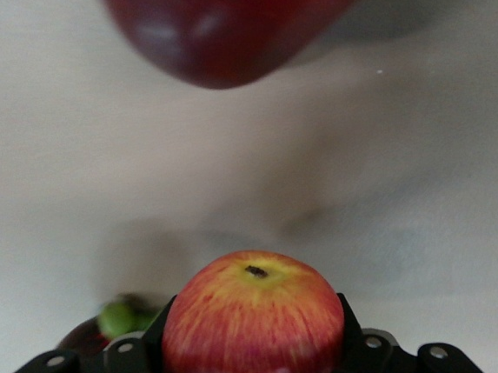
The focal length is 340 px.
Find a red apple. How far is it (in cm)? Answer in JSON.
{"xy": [257, 318], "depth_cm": 10.7}
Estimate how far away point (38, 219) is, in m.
0.17
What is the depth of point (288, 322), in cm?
10.9
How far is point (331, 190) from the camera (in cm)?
14.4
